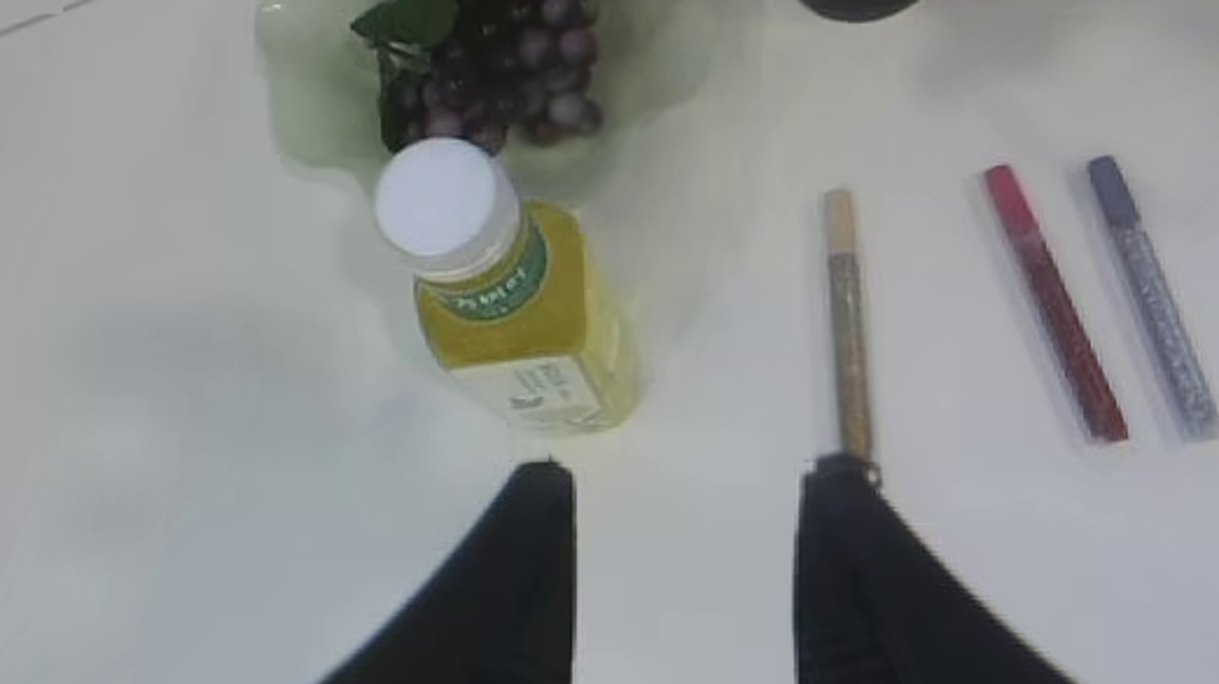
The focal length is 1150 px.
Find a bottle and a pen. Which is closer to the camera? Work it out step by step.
Bottle: at (517, 311), depth ≈ 37.7 cm
Pen: at (1171, 346), depth ≈ 48.0 cm
Comparison: 37.7 < 48.0
Answer: bottle
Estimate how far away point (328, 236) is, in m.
0.562
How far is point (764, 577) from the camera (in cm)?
47.7
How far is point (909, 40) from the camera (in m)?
0.561
